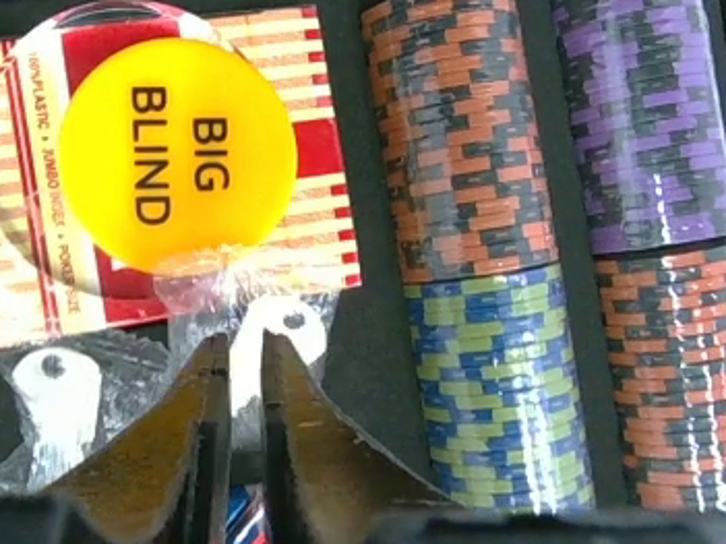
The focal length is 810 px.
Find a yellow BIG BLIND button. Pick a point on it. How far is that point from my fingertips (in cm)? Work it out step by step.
Where the fingertips would meet: pixel (243, 362), depth ≈ 14.9 cm
Yellow BIG BLIND button: pixel (174, 137), depth ≈ 16.4 cm
Forward = object depth - fingertip depth = 16.4 - 14.9 = 1.5 cm
Right of the fingertips ≈ -1.4 cm
Down from the fingertips ≈ -4.3 cm
Straight-line distance = √(forward² + right² + down²) = √(1.5² + (-1.4)² + (-4.3)²) = 4.8 cm
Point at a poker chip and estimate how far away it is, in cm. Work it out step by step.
Location: (636, 36)
Edge pixels: (572, 122), (719, 97)
Size in the image = √((719 - 572)² + (122 - 97)²) = 149 px
Physical size ≈ 3.4 cm
Depth = focal length × physical size / size in the image = 810 × 3.4 / 149 = 18.5 cm
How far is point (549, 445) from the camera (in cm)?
18.3
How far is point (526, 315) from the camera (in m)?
0.182
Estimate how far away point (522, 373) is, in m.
0.182
